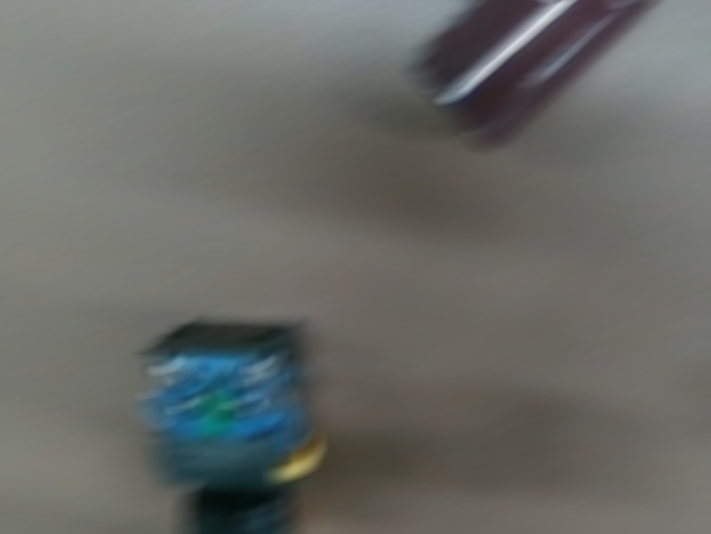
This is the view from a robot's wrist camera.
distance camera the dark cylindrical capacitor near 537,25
approximately 18.1 cm
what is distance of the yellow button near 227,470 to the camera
approximately 21.6 cm
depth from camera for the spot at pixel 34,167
approximately 23.1 cm
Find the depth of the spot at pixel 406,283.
approximately 22.5 cm
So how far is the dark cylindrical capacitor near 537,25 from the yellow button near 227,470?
approximately 13.6 cm
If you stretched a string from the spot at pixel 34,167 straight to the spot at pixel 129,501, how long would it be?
approximately 10.4 cm
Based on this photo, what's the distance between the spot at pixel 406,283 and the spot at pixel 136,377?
approximately 8.6 cm
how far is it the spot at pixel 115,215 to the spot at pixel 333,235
approximately 6.0 cm
